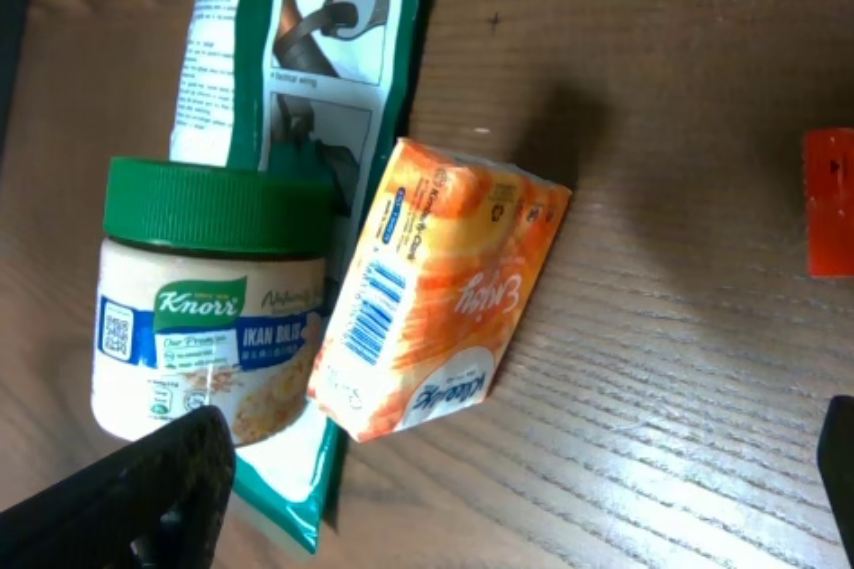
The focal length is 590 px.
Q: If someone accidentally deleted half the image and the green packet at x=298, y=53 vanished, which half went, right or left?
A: Left.
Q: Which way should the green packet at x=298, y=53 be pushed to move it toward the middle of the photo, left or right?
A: Right.
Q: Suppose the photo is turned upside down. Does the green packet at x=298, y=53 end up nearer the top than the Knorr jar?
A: No.
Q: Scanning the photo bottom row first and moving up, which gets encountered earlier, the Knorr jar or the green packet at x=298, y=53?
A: The Knorr jar.
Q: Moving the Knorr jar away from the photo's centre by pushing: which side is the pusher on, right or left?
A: Right.
